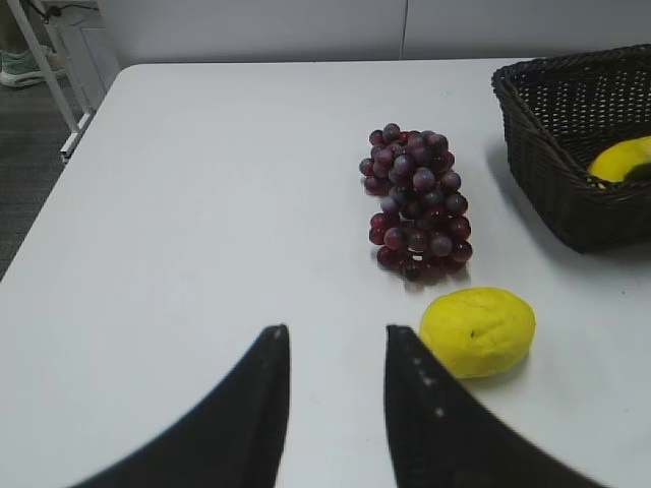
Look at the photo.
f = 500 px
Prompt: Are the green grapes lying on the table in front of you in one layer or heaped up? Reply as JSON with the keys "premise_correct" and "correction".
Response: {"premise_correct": false, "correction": "The grapes on the table are dark purple-red, not green."}

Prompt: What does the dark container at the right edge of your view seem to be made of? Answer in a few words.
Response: Woven wicker or plastic

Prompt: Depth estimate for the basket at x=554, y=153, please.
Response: 0.373 m.

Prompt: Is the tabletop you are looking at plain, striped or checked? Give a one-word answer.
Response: Plain

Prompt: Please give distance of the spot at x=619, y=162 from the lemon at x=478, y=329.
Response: 0.208 m.

